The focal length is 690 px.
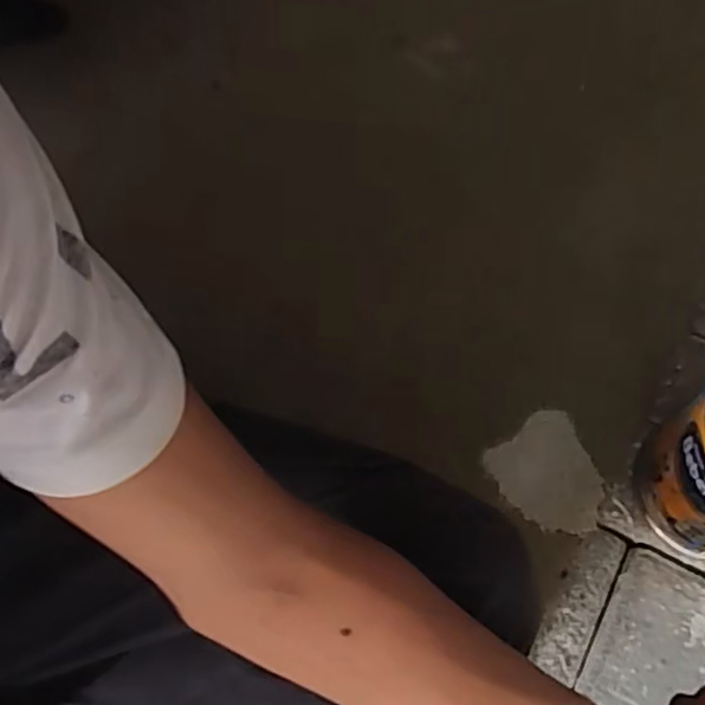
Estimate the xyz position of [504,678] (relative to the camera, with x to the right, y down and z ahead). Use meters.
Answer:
(0.077, 0.166, 0.334)

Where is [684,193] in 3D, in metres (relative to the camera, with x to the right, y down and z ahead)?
(0.343, -0.162, 0.707)

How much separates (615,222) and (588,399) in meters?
0.196

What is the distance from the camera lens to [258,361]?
632 mm

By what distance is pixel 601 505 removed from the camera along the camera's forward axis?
58.6 centimetres

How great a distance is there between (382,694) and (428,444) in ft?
0.997

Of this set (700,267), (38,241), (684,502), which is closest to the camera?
(38,241)

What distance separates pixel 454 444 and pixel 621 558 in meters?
0.175

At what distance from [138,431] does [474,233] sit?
558mm

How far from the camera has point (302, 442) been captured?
45.6 cm

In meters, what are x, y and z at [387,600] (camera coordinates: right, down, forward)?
(0.017, 0.118, 0.319)

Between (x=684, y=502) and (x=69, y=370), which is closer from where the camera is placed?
(x=69, y=370)

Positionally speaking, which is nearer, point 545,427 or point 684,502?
point 684,502

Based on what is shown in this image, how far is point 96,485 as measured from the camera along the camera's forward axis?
23.3cm

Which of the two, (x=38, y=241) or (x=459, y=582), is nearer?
(x=38, y=241)

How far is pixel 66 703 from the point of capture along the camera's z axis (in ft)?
1.436

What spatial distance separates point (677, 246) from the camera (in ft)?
2.266

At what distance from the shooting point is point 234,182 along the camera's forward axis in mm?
759

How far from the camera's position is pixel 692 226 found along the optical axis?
0.699m

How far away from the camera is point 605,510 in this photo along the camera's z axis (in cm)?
58.5

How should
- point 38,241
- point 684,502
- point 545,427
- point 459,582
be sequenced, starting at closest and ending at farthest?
point 38,241, point 459,582, point 684,502, point 545,427

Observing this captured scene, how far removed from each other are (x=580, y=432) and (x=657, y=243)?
223 millimetres

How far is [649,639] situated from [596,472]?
0.144 meters
